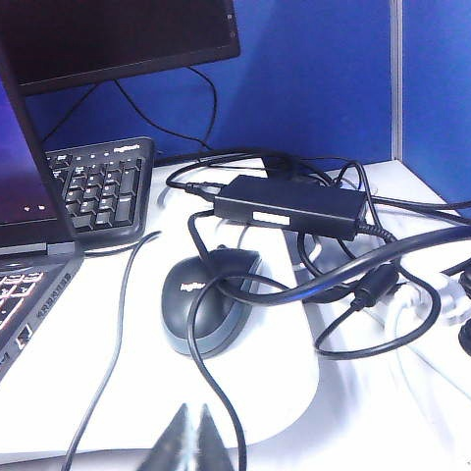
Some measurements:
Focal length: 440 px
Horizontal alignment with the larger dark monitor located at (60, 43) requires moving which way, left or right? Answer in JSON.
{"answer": "left"}
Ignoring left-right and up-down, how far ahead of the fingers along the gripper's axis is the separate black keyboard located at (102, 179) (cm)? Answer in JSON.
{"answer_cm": 36.2}
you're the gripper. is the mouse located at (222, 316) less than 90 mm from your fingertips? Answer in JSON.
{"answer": false}
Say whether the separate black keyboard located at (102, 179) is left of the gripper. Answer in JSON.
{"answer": true}
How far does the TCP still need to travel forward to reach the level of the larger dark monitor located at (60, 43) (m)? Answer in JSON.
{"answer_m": 0.400}
